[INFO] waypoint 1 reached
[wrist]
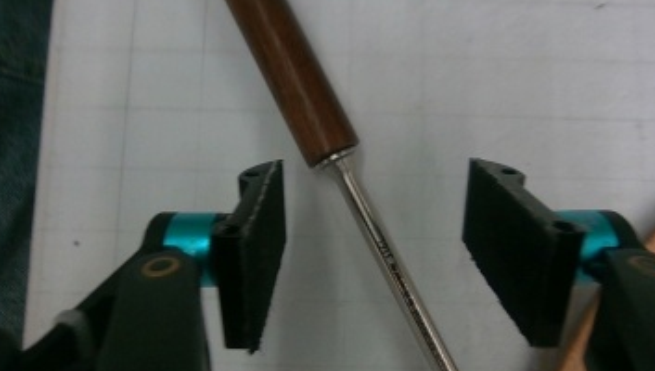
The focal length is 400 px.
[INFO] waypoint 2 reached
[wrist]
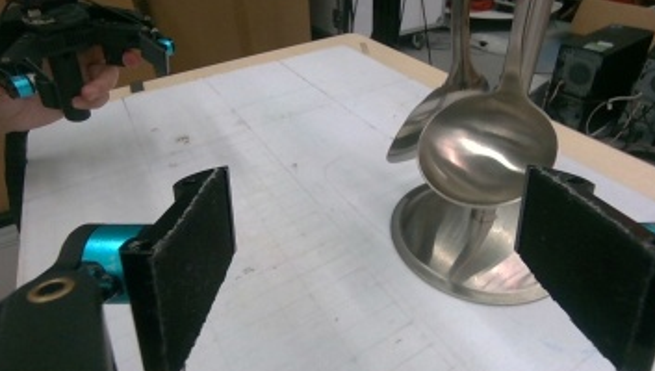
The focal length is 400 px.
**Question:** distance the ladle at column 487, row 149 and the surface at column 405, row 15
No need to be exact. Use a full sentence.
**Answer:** Taking depth into account, the ladle at column 487, row 149 and the surface at column 405, row 15 are 240 centimeters apart.

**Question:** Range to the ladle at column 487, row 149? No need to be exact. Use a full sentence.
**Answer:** The ladle at column 487, row 149 appears at a camera distance of 21 centimeters.

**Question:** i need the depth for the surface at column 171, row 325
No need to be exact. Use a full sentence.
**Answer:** The surface at column 171, row 325 sits 7 centimeters from the camera.

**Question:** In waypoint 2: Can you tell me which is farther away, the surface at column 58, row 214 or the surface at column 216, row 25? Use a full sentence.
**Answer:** Of the surface at column 58, row 214 and the surface at column 216, row 25, the more remote from the camera is the surface at column 216, row 25.

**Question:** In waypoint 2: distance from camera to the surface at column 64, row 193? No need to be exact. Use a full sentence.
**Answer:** The estimated depth of the surface at column 64, row 193 from the camera is 42 centimeters.

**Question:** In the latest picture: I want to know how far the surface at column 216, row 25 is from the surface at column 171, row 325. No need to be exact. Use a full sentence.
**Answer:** The segment joining the surface at column 216, row 25 and the surface at column 171, row 325 has a length of 199 centimeters.

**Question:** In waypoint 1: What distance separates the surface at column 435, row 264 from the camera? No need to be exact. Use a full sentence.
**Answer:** Along the camera's viewing axis, the surface at column 435, row 264 is 12 centimeters out.

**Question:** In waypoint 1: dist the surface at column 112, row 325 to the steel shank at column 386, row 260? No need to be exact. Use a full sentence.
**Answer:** The distance separating the surface at column 112, row 325 and the steel shank at column 386, row 260 is roughly 8 centimeters.

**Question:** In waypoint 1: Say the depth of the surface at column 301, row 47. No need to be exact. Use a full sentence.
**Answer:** In camera coordinates, the surface at column 301, row 47 has a depth of 11 centimeters.

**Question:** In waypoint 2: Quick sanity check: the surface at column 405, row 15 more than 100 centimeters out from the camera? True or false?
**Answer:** true

